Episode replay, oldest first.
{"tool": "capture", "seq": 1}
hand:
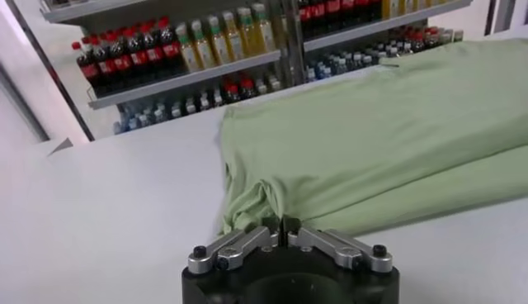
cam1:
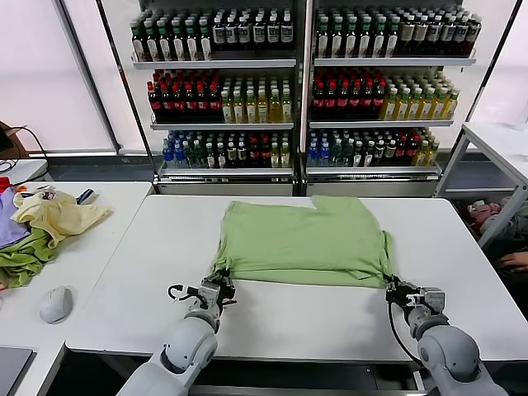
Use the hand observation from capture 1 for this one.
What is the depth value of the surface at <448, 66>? about 0.45 m
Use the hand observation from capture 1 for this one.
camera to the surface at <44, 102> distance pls about 1.81 m
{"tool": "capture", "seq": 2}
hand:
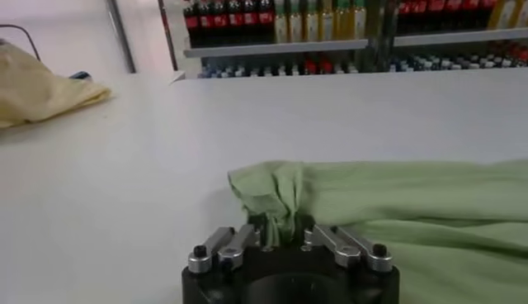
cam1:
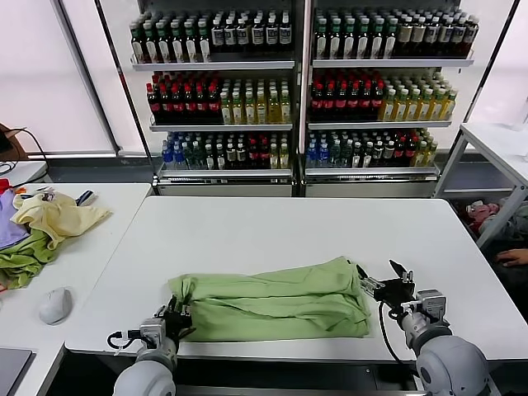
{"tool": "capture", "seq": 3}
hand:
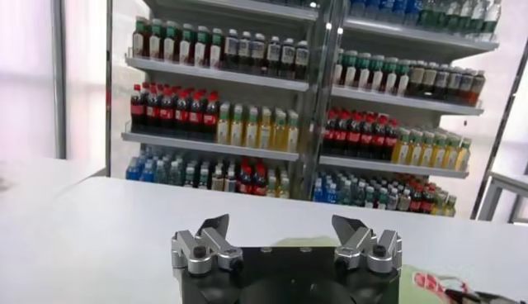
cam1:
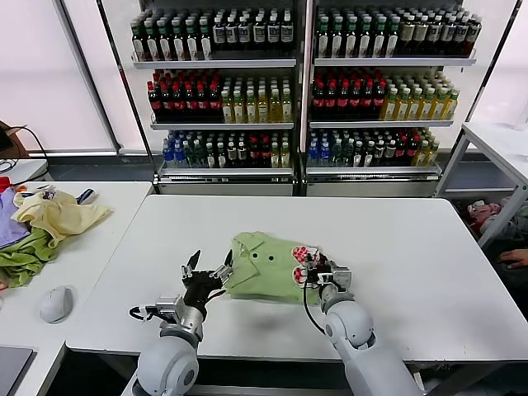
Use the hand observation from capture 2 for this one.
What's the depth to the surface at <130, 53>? about 2.05 m
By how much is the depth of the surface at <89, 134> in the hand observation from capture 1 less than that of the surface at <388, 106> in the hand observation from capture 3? 0.55 m
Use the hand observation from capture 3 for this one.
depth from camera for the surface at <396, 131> about 1.47 m
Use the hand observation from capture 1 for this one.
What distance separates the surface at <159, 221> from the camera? about 0.28 m
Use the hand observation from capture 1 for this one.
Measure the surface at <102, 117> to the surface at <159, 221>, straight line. about 1.56 m
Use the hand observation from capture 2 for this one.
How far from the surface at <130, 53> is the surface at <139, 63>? about 0.10 m
